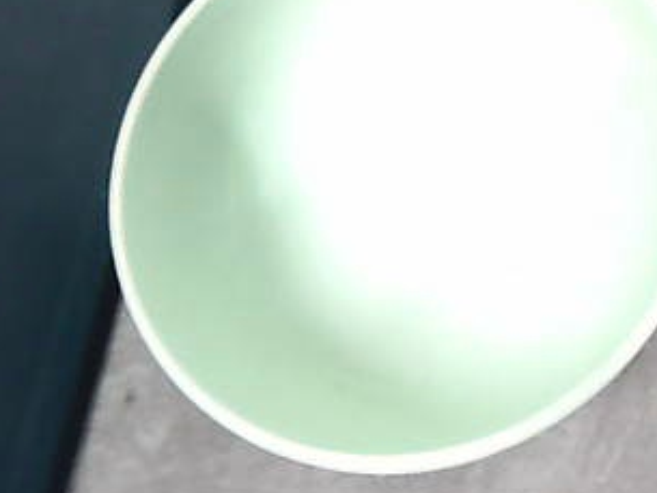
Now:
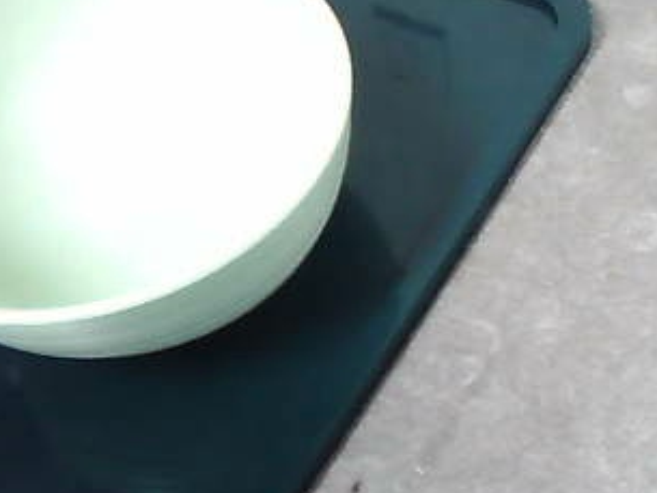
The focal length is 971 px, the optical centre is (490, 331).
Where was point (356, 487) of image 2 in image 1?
[129, 397]
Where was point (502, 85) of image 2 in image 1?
out of view
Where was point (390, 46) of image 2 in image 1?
out of view
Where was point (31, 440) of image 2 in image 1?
out of view
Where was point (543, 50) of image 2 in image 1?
out of view
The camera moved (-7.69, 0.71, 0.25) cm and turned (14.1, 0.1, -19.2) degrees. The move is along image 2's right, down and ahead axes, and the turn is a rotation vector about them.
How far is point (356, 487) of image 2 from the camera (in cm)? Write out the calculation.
Same point in image 1: (129, 397)
Lens distortion: small
Without the rotation = (129, 397) rotated by (-14.1, -0.1, 19.2) degrees = (73, 511)
Parallax in x = 73 - 356 = -283 px
Pixels from centre = 73 - 490 = -417 px
Depth = (focal length * move right - pixels from centre * move ahead) / parallax = (971 * (-7.69) - (-417) * 0.25) / (-283) = (-7466.99 - (-104.25)) / (-283) = -7362.74 / (-283) = 26.0 cm
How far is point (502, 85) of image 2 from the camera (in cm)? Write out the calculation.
Same point in image 1: out of view, so can't triangulate
Estimated depth: about 32.6 cm
